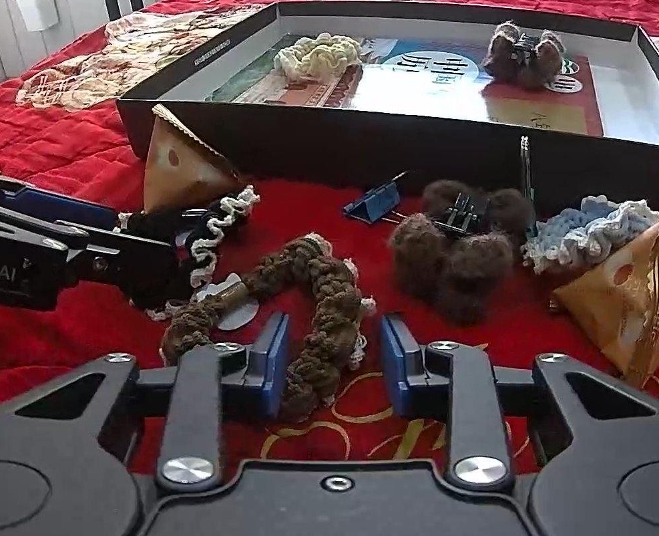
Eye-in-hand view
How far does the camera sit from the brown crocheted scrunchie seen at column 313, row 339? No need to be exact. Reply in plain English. From the viewpoint of this photo, the brown crocheted scrunchie seen at column 313, row 339 is 15 centimetres away.
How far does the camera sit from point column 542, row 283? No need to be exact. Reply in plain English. From the viewpoint of this photo, point column 542, row 283 is 18 centimetres away.
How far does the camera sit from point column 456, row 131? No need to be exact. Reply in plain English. From the viewpoint of this photo, point column 456, row 131 is 20 centimetres away.
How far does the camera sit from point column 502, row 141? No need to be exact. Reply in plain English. From the viewpoint of this photo, point column 502, row 141 is 19 centimetres away.
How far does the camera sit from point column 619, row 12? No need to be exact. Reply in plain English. From the viewpoint of this photo, point column 619, row 12 is 45 centimetres away.
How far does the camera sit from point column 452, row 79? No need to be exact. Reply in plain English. From the viewpoint of this photo, point column 452, row 79 is 32 centimetres away.
